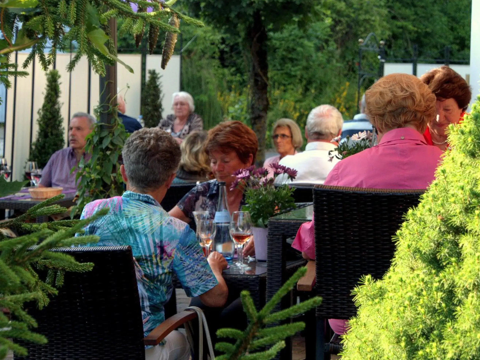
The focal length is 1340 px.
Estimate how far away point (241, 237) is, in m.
5.789
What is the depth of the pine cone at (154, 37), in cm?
401.2
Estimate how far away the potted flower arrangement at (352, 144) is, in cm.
666.0
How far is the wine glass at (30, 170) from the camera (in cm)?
1148.4
